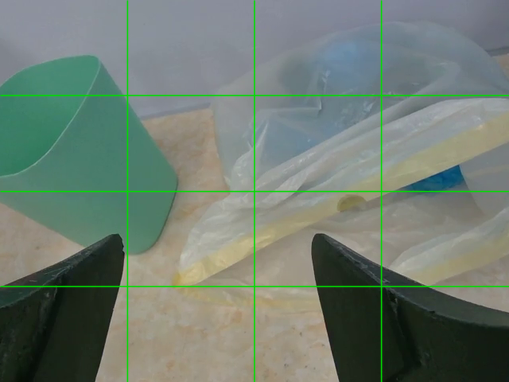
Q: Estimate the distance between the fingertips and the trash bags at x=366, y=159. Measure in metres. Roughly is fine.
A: 0.25
